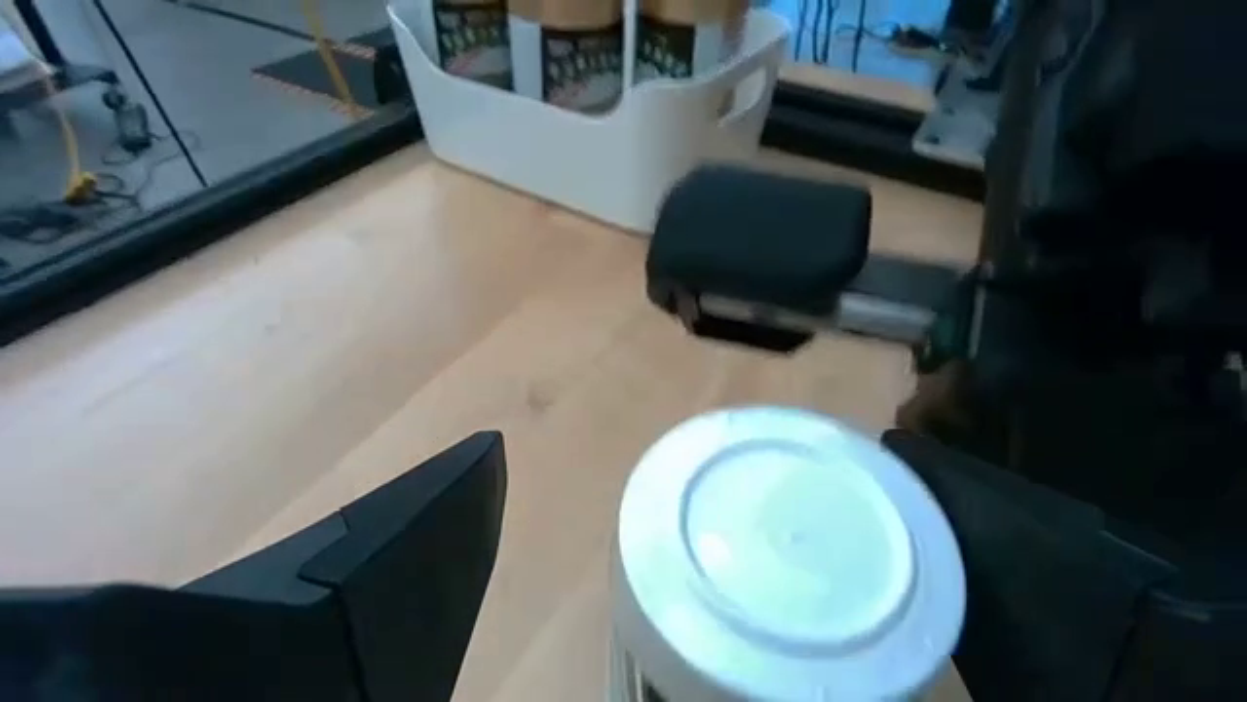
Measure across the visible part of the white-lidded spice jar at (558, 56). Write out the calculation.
Physical size: about 5.5 cm
Opposite edges: (513, 56), (622, 56)
Apparent size = 622 - 513 = 109 px
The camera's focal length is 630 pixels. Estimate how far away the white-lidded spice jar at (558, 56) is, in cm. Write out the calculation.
Depth = focal length * physical size / apparent size = 630 * 5.5 / 109 = 31.8 cm
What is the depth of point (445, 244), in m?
0.32
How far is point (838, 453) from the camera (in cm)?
8.1
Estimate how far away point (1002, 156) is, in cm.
13.5
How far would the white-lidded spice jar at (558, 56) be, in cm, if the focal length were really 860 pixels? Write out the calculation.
Depth = focal length * physical size / apparent size = 860 * 5.5 / 109 = 43.4 cm
